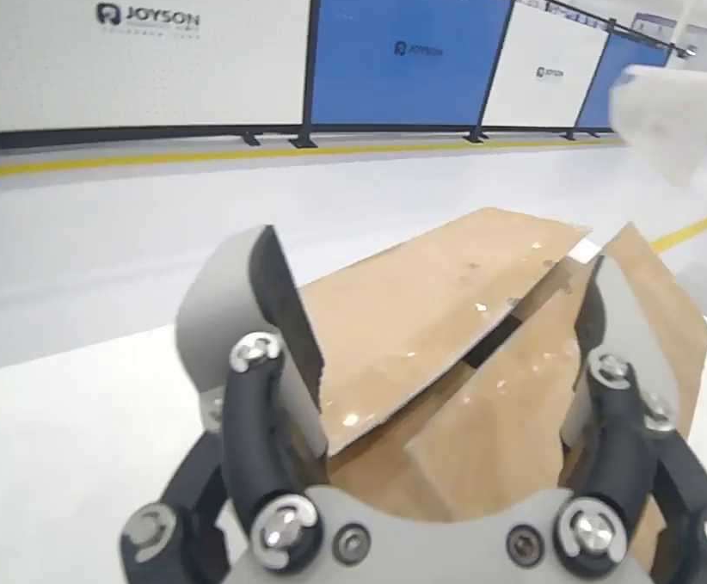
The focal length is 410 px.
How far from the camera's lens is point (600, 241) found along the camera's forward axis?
6.858 feet

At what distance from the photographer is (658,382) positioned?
0.079 metres

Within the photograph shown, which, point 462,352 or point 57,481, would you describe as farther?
point 57,481

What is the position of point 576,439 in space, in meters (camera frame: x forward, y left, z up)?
(0.090, -0.051, -0.035)

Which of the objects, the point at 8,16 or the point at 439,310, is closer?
the point at 439,310

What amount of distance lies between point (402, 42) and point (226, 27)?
1010 millimetres

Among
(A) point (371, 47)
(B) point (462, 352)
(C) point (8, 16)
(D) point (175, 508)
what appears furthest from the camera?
(A) point (371, 47)

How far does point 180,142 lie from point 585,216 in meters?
2.285

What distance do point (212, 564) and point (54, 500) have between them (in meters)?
0.322

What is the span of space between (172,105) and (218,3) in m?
0.510

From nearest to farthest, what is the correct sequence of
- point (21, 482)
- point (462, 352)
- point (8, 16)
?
point (462, 352) → point (21, 482) → point (8, 16)

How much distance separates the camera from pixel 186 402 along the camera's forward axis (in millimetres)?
397

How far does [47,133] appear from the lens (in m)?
1.839

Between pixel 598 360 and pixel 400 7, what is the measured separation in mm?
2691

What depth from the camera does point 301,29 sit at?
205.6 centimetres

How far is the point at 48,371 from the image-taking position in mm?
406

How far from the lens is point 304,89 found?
2.268 meters

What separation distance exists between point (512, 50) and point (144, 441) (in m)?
3.252

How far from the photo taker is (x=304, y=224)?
1763 mm

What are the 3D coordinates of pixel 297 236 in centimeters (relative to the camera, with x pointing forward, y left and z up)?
(169.0, 21.8, 22.4)

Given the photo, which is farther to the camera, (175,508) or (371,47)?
(371,47)

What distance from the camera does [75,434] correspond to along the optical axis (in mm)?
367

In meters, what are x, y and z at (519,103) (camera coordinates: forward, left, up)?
(3.041, -1.331, 1.537)
